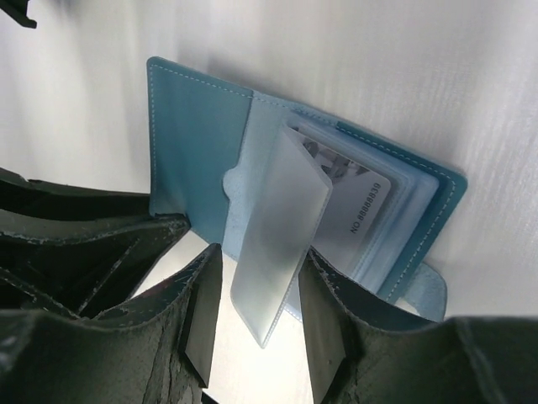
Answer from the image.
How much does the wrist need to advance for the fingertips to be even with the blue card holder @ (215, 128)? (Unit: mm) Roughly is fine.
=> The fingertips would draw level with the blue card holder after a forward move of 56 mm.
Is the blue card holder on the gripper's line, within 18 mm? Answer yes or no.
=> No.
